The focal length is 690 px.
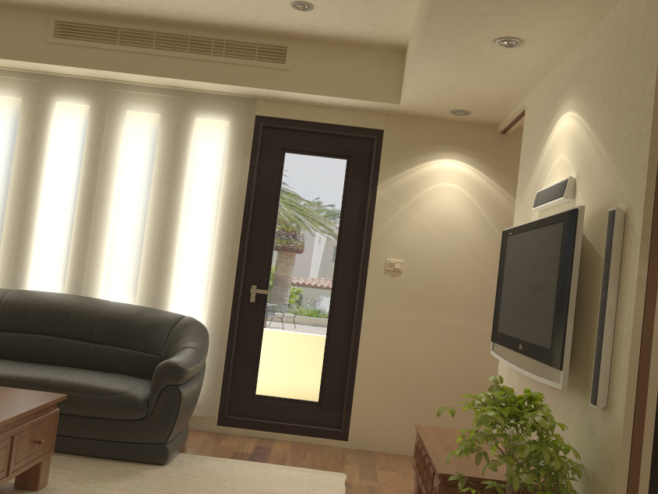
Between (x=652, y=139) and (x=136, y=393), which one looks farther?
(x=136, y=393)

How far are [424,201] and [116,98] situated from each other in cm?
253

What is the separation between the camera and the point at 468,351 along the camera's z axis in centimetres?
529

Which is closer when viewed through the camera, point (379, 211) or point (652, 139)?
point (652, 139)

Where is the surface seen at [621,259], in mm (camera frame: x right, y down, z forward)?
(1111, 49, 2607)

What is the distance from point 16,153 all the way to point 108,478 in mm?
2796

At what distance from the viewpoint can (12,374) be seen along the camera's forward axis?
4.34 m

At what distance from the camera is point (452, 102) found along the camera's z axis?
4.85 meters

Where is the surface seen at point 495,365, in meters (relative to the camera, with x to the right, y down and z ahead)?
(1.28, 0.90, 5.28)

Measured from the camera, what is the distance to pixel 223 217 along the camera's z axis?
536cm

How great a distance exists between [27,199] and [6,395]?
2262mm

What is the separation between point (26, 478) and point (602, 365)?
2884 millimetres

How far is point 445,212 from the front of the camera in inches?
210

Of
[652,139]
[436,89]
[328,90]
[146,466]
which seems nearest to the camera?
[652,139]

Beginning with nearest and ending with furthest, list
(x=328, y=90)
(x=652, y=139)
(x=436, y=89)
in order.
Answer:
(x=652, y=139) → (x=436, y=89) → (x=328, y=90)

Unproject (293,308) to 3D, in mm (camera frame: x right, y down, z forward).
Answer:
(-273, 482, 5390)

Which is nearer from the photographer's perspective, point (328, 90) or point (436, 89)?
point (436, 89)

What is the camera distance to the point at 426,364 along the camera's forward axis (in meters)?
5.29

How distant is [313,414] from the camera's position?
17.4ft

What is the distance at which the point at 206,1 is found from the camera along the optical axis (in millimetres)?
4600

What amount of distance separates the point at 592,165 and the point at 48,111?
13.7 ft

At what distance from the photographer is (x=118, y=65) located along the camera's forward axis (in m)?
5.15

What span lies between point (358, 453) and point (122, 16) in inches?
144
